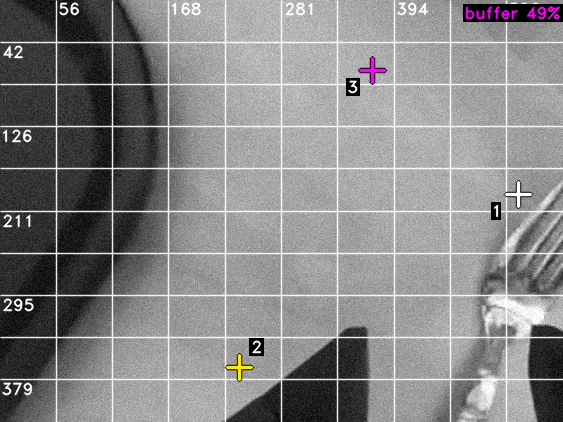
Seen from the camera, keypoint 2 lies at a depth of 17.4 cm.
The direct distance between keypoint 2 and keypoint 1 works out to 10.4 cm.
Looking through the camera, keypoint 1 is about 17.3 cm away.
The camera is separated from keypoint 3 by 17.7 cm.
